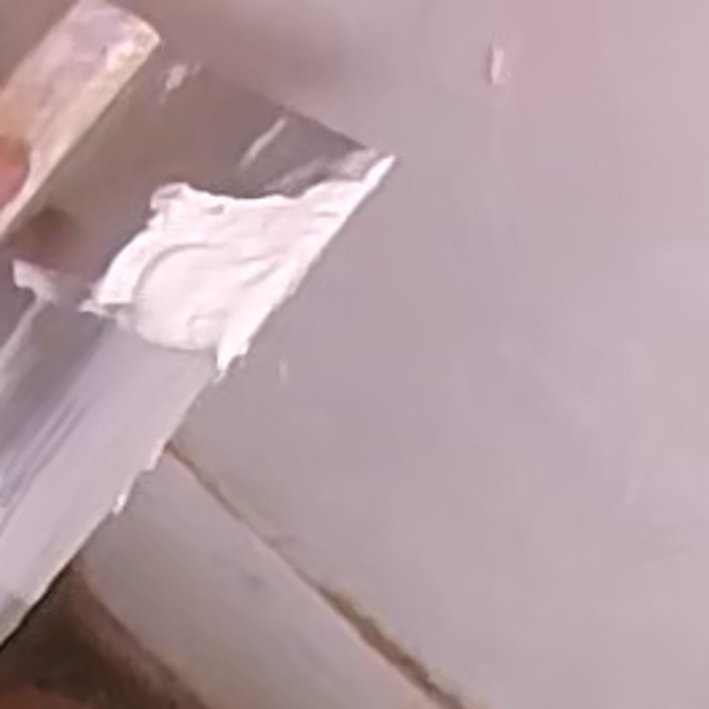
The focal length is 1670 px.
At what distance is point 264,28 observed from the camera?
21.21 inches

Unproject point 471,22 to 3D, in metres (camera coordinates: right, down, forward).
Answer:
(0.031, -0.089, 0.462)

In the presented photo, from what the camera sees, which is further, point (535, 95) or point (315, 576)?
point (315, 576)

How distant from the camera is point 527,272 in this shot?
1.606 feet

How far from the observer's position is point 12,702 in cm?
98.4

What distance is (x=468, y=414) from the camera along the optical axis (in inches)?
21.55

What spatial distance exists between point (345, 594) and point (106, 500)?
12.39 inches

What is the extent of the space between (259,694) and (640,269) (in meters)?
0.452

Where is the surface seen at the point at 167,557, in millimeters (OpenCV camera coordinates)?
(-92, 100, 818)

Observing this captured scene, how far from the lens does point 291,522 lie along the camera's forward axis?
2.282 feet

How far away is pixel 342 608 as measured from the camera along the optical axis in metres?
0.696

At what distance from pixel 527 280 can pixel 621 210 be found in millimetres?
47

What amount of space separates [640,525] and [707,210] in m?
0.119

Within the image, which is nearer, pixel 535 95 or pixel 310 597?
pixel 535 95

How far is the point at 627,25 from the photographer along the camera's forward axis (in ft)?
1.388

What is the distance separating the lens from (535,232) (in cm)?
47.9

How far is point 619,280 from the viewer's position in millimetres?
464

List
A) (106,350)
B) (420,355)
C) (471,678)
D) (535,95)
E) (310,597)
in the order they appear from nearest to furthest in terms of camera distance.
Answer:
(106,350) < (535,95) < (420,355) < (471,678) < (310,597)

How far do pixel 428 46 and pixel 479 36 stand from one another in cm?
2.3

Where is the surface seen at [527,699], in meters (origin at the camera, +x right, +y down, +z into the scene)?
(0.065, 0.130, 0.625)

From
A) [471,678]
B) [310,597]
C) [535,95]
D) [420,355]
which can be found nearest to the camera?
[535,95]

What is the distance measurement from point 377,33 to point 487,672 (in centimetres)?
26.1

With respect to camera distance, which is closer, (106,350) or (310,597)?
(106,350)
